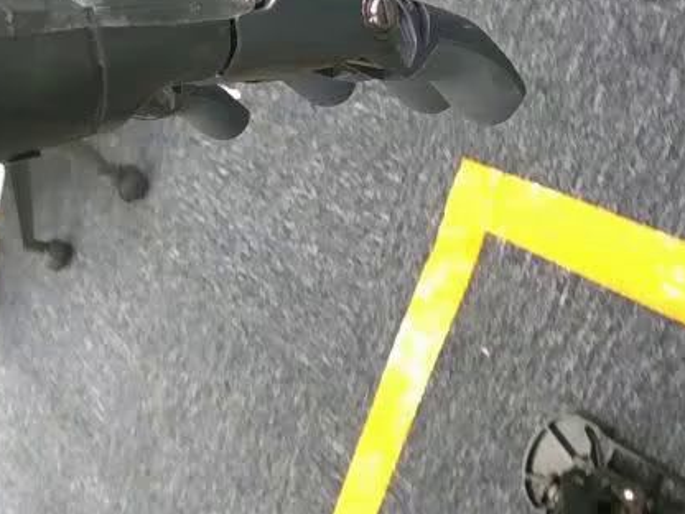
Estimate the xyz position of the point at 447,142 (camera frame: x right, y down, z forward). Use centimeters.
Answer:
(12.0, -13.1, 83.8)

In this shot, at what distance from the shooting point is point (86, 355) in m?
1.360

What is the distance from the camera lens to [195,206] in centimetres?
114.8

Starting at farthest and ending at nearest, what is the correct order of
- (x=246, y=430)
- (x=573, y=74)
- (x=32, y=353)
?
(x=32, y=353) > (x=246, y=430) > (x=573, y=74)

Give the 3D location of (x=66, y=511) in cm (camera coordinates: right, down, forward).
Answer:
(-55.7, 51.4, 140.0)

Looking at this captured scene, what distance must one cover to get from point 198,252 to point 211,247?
33 mm

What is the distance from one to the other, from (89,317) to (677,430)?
105.7 centimetres

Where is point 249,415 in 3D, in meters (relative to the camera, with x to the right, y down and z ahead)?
(-0.138, 0.236, 1.047)

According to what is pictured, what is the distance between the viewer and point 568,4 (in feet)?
2.447

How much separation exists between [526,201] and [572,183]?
2.02 inches

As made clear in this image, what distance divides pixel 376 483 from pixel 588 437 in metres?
0.290

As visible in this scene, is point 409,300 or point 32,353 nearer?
point 409,300

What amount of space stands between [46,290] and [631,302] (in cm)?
118.7

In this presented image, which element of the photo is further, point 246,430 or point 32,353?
point 32,353

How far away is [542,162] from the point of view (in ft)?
2.483

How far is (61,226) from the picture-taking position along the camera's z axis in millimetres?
1434

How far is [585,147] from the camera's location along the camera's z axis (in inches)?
28.61

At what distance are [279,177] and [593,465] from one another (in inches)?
22.33

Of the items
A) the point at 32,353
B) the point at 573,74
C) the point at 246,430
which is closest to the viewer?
the point at 573,74

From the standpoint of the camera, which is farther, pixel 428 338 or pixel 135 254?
pixel 135 254

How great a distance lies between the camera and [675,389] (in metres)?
0.653

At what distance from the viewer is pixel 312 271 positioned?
0.972 m

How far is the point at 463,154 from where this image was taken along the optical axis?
821mm
